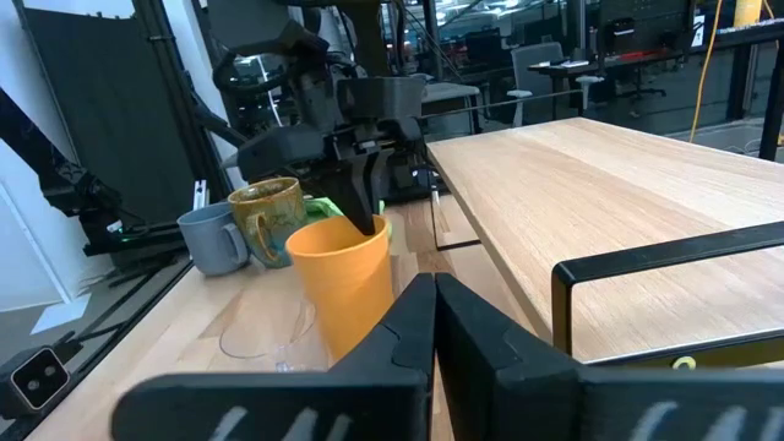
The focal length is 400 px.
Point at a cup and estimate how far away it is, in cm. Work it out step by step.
Position in the image: (267, 203)
Edge pixels: (243, 233), (305, 213)
Size in the image = √((305 - 243)² + (233 - 213)²) = 65 px
True size ≈ 8.9 cm
Distance = focal length · true size / size in the image = 400 · 8.9 / 65 = 54.8 cm
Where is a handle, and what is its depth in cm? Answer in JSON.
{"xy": [235, 237], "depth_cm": 57.0}
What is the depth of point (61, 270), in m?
2.923
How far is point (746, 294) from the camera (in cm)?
15.1
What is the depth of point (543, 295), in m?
0.169
